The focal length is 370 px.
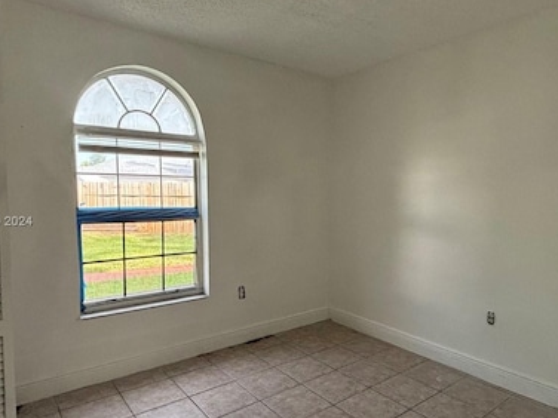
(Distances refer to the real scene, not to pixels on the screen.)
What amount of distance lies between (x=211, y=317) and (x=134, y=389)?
0.80 metres

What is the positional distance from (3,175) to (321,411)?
81.3 inches

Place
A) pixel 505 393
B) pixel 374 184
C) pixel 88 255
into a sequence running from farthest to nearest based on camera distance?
pixel 374 184 > pixel 88 255 > pixel 505 393

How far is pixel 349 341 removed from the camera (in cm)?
341

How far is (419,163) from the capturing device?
3.07 metres

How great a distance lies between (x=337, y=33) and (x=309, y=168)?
1.38 metres

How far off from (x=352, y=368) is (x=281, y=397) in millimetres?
676

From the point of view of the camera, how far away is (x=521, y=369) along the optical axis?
7.84ft

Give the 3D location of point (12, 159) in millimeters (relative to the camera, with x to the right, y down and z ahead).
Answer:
(-1654, -305, 2580)

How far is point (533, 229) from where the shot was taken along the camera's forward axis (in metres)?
2.34

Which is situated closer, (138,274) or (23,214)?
(23,214)

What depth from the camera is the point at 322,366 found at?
2.92 metres

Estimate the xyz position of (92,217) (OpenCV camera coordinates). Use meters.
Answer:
(-1.32, 0.07, 2.87)

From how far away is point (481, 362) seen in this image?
261cm

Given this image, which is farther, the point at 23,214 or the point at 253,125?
the point at 253,125

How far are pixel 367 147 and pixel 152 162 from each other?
1921 millimetres

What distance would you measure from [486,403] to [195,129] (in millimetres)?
3019

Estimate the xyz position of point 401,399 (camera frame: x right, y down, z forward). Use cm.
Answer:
(84, 129, 240)

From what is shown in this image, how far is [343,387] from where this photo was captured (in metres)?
2.59

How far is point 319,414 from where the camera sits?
229 cm

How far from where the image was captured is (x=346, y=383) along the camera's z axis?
2647mm

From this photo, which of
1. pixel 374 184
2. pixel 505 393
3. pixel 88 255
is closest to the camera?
pixel 505 393
